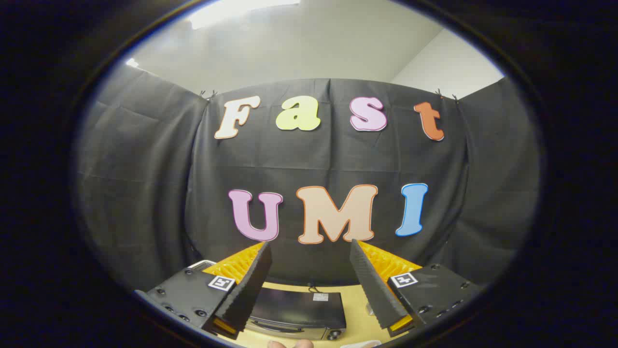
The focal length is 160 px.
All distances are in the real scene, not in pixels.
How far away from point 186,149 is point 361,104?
112.8 cm

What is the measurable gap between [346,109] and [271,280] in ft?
3.69

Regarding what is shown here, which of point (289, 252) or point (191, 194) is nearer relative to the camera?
point (289, 252)

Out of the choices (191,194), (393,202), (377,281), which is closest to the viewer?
(377,281)

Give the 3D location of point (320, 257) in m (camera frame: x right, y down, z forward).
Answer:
(0.037, 0.421, 0.667)

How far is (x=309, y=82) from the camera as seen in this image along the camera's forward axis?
0.80 metres

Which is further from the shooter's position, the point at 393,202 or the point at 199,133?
the point at 199,133

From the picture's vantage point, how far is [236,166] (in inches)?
30.30

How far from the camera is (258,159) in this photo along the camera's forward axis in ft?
2.49

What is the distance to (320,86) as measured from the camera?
78.5cm

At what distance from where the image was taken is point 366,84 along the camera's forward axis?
753mm

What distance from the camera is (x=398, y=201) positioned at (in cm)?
65.1

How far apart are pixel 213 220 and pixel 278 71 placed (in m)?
1.23

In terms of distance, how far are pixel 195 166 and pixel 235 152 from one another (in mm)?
337

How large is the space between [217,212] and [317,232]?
0.56 metres

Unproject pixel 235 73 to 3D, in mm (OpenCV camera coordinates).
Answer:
(-618, -986, 871)

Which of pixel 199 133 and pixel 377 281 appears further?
pixel 199 133

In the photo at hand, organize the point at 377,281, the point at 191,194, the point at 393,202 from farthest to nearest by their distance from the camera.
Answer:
the point at 191,194 → the point at 393,202 → the point at 377,281

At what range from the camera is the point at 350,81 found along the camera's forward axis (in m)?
0.77

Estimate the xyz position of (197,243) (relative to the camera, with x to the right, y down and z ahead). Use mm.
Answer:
(-744, 469, 737)

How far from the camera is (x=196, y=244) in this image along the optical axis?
0.74 m

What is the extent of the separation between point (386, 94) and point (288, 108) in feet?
1.90

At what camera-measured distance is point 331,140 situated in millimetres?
723
